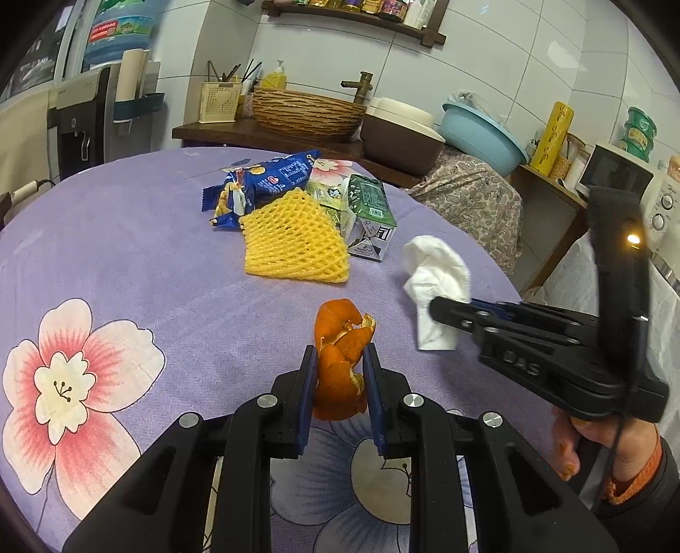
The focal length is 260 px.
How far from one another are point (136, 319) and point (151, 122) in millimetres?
935

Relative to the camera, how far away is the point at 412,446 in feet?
0.211

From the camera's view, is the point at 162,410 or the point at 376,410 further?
the point at 162,410

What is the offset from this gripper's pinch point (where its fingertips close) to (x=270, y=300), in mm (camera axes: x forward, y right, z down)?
(57, -52, -23)

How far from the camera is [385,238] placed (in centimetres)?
24.4

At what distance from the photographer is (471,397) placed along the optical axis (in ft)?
0.554

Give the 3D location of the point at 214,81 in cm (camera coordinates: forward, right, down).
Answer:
(62.3, -44.7, -71.8)

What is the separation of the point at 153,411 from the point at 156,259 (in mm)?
130

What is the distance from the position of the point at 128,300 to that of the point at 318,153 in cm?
25.1

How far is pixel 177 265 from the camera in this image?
0.182 metres

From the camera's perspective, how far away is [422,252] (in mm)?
189

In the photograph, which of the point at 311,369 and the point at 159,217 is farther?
the point at 159,217

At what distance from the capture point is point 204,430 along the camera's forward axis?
63 mm

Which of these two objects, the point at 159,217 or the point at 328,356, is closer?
the point at 328,356

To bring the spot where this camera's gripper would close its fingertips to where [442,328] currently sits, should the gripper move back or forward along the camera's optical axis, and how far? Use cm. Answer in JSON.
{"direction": "forward", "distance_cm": 5.7}

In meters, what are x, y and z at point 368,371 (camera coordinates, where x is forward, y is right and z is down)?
(0.099, 0.011, 0.034)

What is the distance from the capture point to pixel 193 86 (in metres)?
0.569

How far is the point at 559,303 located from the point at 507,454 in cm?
71.9

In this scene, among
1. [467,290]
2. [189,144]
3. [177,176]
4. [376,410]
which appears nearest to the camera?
[376,410]

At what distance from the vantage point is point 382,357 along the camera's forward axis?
0.179m

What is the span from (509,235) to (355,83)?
2.521ft

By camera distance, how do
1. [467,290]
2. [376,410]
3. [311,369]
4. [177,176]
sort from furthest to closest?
1. [177,176]
2. [467,290]
3. [311,369]
4. [376,410]

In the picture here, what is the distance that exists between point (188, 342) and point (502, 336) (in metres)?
0.179

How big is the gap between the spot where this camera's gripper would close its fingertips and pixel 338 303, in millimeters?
29

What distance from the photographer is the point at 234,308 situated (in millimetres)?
172

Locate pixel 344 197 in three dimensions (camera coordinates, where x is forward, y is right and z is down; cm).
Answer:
(30.7, 0.3, -10.7)

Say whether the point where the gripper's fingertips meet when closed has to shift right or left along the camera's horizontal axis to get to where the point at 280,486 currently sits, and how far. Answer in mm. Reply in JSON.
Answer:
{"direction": "left", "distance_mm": 30}
